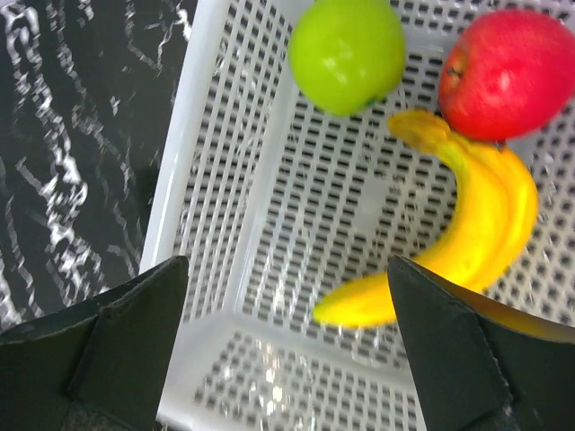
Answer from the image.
The spot at pixel (246, 15) appears at a camera distance of 8.8 inches.
distance from the spot at pixel (101, 18) to the spot at pixel (230, 405) is roughly 14.5 inches
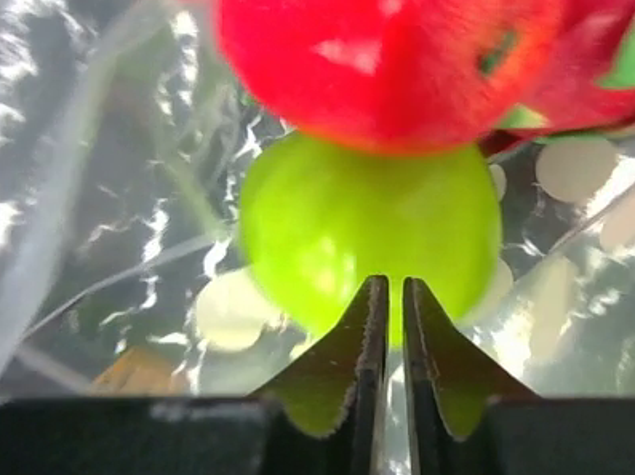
The spot at pixel (491, 192) appears at a camera distance of 7.3 inches.
distance from the spot at pixel (293, 7) to the spot at pixel (205, 171) is roughly 7.7 inches
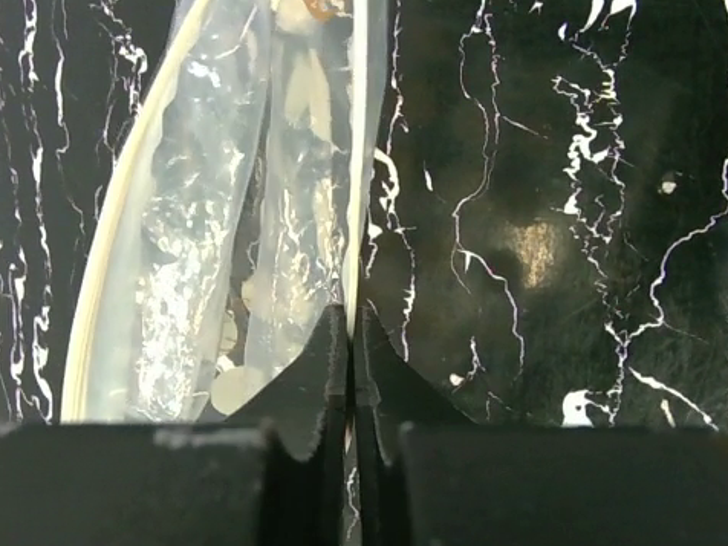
The spot at pixel (644, 3) appears at a camera distance of 8.8 inches.
distance from the spot at pixel (438, 358) to the spot at pixel (566, 149) is roughly 4.5 inches
